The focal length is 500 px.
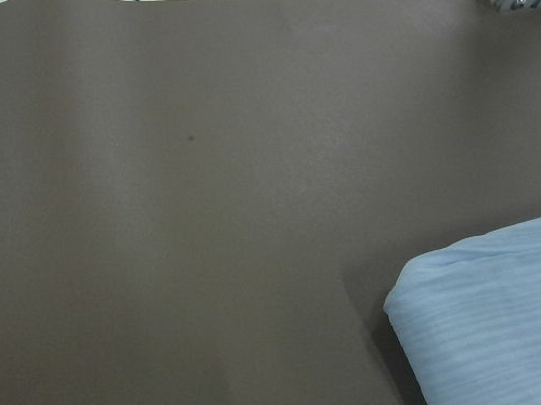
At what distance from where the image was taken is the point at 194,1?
35.3 cm

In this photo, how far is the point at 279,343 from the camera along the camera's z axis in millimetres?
246

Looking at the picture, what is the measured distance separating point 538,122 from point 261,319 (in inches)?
9.38

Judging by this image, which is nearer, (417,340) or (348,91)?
(417,340)

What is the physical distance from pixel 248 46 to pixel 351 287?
177 mm

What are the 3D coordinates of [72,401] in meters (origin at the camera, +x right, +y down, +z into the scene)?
(-0.088, 0.088, 0.219)

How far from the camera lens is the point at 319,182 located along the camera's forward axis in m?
0.296

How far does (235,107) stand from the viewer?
12.35 inches

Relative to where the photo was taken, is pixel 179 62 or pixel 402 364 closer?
pixel 402 364

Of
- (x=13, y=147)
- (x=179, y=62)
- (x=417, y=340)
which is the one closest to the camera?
(x=417, y=340)

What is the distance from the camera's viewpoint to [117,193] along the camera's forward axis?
27.2 cm

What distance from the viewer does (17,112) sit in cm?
28.8

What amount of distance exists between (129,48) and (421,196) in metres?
0.204

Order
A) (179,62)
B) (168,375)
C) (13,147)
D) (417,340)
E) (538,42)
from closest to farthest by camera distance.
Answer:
(168,375)
(417,340)
(13,147)
(179,62)
(538,42)

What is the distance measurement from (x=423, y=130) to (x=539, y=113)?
0.091 m

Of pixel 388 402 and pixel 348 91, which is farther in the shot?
pixel 348 91

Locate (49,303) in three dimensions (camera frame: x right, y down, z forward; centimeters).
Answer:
(-10.5, 4.8, 23.8)

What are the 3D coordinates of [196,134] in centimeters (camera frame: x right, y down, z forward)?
(-4.4, -4.0, 29.9)

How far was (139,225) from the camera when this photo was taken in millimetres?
265

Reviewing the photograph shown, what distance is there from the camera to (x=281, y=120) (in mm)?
314

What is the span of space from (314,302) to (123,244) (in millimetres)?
103

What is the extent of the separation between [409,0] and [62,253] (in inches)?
12.11

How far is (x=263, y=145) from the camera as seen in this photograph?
0.303 m
